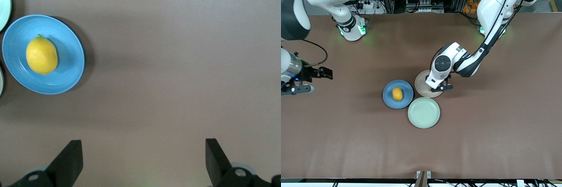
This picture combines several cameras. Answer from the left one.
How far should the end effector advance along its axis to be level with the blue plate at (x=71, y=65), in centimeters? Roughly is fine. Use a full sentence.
Ignoring sideways offset, the blue plate at (x=71, y=65) is ahead of the fingertips along the gripper's axis by 36 cm.
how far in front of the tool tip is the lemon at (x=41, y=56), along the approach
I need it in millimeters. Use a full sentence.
Depth-wise, along the approach, the lemon at (x=41, y=56) lies in front of the fingers by 301 mm.
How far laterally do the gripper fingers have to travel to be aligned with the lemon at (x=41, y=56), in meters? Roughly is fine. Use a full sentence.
In the left-right direction, the lemon at (x=41, y=56) is displaced from the claw by 0.24 m left.
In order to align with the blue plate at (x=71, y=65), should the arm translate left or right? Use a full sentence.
To center on the blue plate at (x=71, y=65), the arm must translate left.
